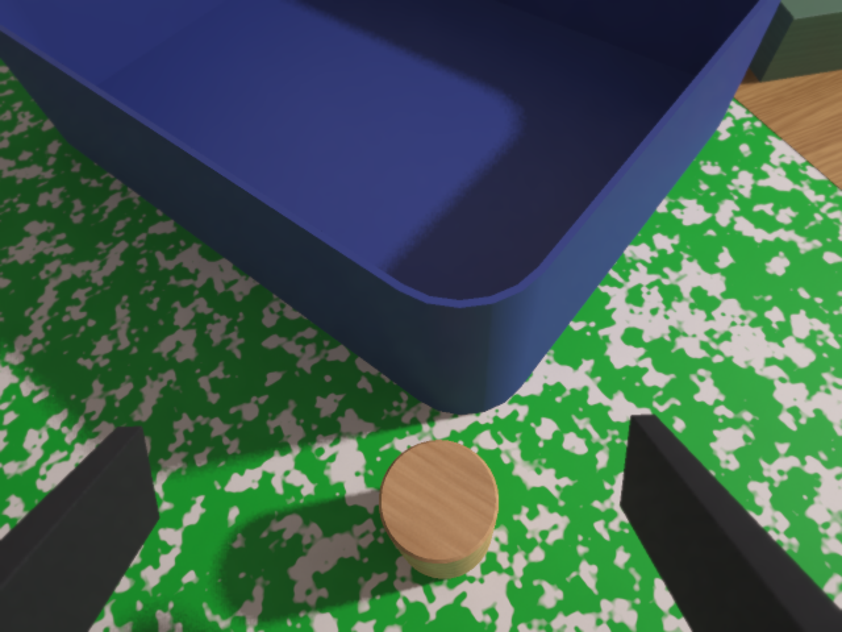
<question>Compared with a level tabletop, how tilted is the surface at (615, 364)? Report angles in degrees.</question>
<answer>0</answer>
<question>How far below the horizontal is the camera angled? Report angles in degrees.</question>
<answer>59</answer>
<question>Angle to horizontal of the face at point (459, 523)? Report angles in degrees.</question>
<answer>0</answer>
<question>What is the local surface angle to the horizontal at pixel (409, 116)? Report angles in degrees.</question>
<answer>0</answer>
